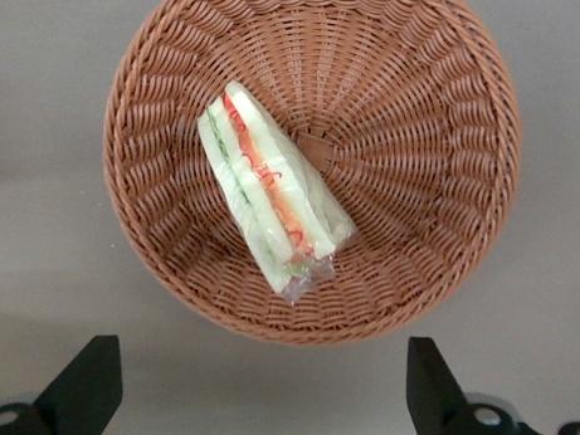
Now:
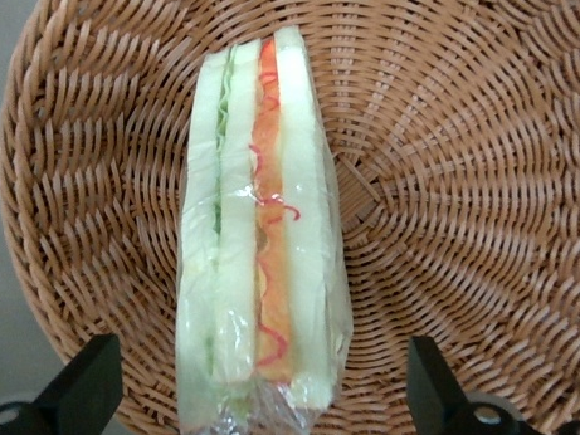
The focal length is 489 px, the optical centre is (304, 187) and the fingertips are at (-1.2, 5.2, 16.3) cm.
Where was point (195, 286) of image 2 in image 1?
[250, 231]
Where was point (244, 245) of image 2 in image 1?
[263, 201]
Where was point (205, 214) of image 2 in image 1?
[238, 197]
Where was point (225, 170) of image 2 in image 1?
[237, 172]
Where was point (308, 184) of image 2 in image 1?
[278, 157]
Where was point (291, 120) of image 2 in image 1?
[254, 130]
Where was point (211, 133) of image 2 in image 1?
[221, 158]
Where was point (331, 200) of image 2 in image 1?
[298, 159]
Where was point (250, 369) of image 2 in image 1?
[292, 251]
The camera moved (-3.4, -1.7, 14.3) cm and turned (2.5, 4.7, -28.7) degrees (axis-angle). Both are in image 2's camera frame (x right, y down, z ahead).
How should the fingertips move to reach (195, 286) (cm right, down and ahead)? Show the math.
In image 1: (250, 231)
Lens distortion: small
With the camera's turn undone = (250, 231) rotated by (-2.5, -4.7, 28.7) degrees = (190, 211)
Shift in y = 211 - 286 = -75 px
Pixels from centre = 211 - 187 = 24 px
Depth = (focal length · move down - pixels from centre · move ahead) / shift = (489 · (-1.7) - 24 · 14.3) / (-75) = (-831.3 - 343.2) / (-75) = -1174.5 / (-75) = 15.7 cm
Right of the camera = (x - centre x) · depth / focal length = (195 - 304) · 15.7 / 489 = -3.5 cm
Down from the camera = (y - centre y) · depth / focal length = (286 - 187) · 15.7 / 489 = 3.2 cm
Offset = (right, down, depth) - fingertips = (-3.5, 3.2, 15.7) - (-1.2, 5.2, 16.3) = (-2.3, -2.0, -0.6) cm
If I closed now, would that point be between the fingertips? no
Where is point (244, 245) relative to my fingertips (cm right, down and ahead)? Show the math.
In image 1: (263, 201)
Lens distortion: small
With the camera's turn undone = (263, 201) rotated by (-2.5, -4.7, 28.7) degrees = (217, 190)
Shift in y = 190 - 245 = -55 px
Pixels from centre = 190 - 187 = 3 px
Depth = (focal length · move down - pixels from centre · move ahead) / shift = (489 · (-1.7) - 3 · 14.3) / (-55) = (-831.3 - 42.9) / (-55) = -874.2 / (-55) = 15.9 cm
Right of the camera = (x - centre x) · depth / focal length = (244 - 304) · 15.9 / 489 = -2.0 cm
Down from the camera = (y - centre y) · depth / focal length = (245 - 187) · 15.9 / 489 = 1.9 cm
Offset = (right, down, depth) - fingertips = (-2.0, 1.9, 15.9) - (-1.2, 5.2, 16.3) = (-0.8, -3.3, -0.4) cm
If I closed now, would that point be between the fingertips? no
